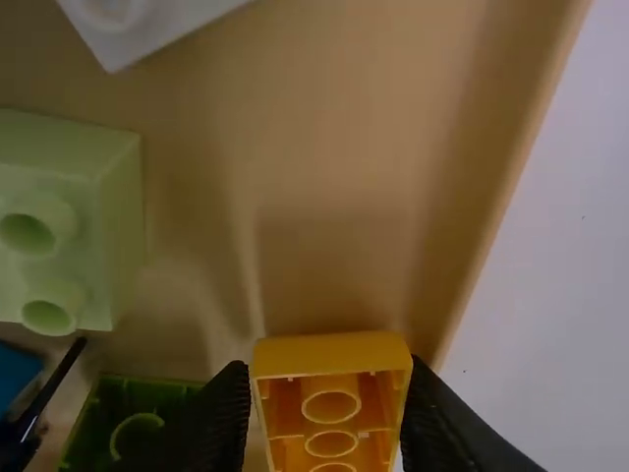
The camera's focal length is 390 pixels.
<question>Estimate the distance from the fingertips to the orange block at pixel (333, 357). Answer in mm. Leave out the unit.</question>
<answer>23</answer>
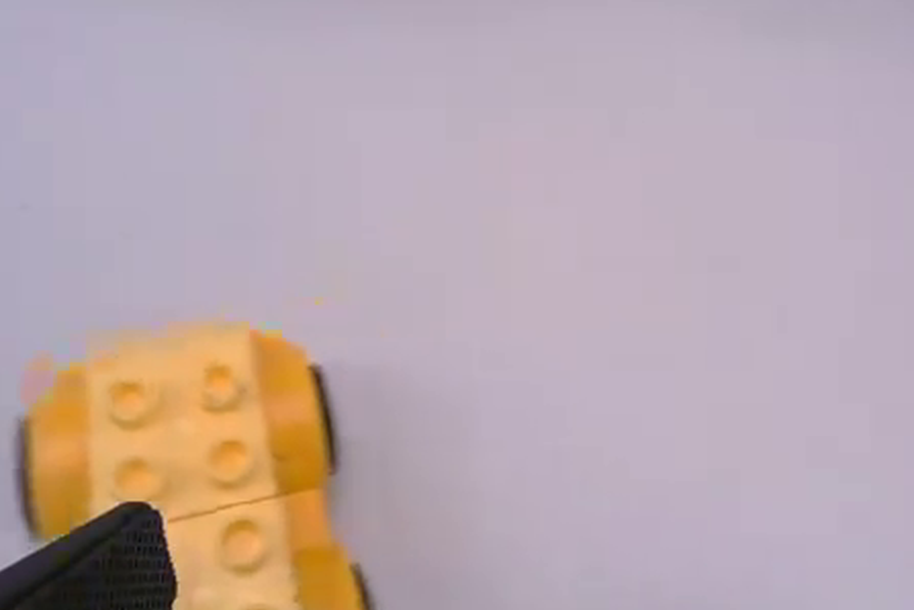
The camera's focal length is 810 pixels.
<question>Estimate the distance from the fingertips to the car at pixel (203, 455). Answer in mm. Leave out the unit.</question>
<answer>88</answer>
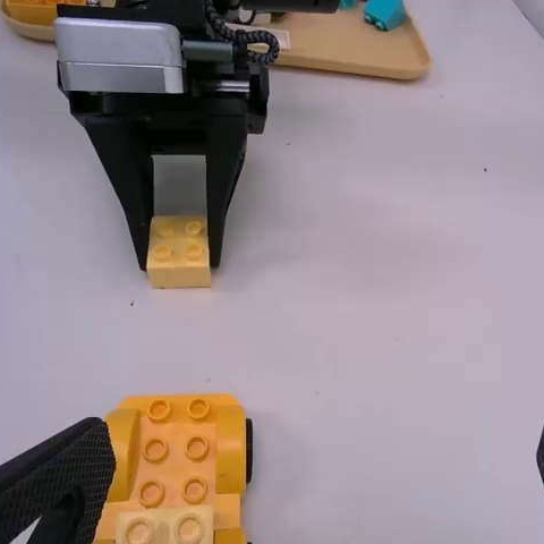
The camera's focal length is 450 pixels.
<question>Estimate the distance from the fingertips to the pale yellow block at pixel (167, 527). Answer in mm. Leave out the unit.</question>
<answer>88</answer>
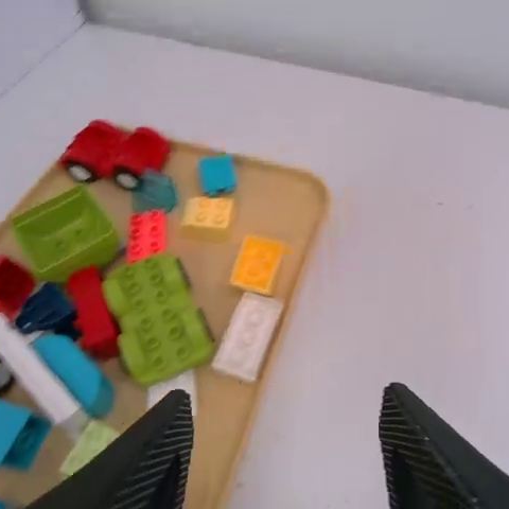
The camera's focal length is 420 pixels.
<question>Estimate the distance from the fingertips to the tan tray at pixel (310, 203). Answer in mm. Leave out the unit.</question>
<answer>306</answer>
